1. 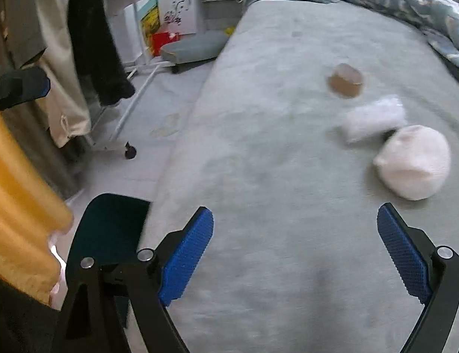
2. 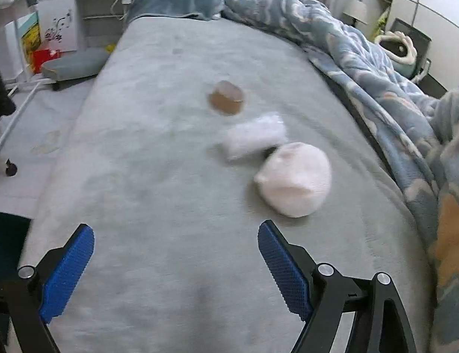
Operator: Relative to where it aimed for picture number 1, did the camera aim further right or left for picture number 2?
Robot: right
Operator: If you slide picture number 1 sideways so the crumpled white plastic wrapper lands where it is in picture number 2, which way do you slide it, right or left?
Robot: left
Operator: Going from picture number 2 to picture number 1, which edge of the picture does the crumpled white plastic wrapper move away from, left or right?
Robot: left
